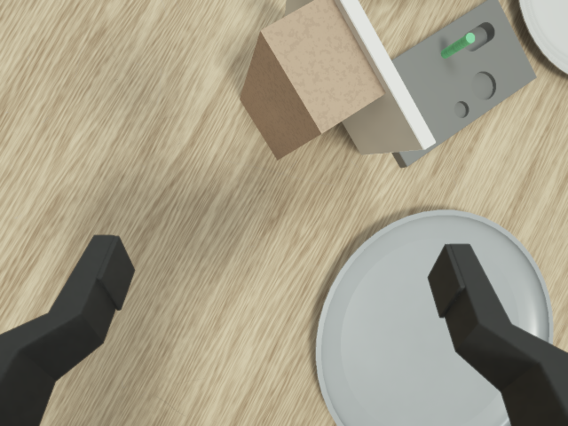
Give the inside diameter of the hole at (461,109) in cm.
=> 1.4
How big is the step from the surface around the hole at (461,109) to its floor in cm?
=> 0.4
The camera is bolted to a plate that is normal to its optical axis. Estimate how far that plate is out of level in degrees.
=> 12
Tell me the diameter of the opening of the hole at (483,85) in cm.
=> 2.4
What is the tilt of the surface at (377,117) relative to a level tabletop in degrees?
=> 79
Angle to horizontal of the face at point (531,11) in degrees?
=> 16
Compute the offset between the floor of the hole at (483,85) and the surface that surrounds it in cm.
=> 0.4
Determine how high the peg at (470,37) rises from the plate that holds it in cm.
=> 3.0
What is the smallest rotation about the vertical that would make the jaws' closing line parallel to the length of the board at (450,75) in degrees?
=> 35
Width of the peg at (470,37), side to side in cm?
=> 0.8
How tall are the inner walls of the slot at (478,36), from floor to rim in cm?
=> 0.9
